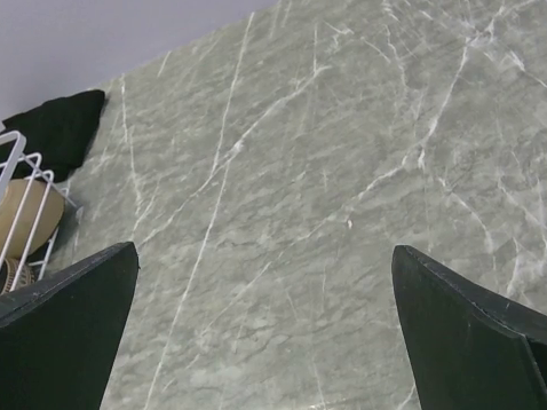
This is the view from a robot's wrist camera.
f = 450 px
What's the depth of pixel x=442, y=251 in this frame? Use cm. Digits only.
36.9
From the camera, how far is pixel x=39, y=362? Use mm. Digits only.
93
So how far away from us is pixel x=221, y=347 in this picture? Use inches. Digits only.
15.9
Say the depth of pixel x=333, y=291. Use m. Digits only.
0.390
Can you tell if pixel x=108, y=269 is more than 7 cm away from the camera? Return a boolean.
true
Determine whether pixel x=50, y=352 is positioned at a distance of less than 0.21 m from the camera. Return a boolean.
true
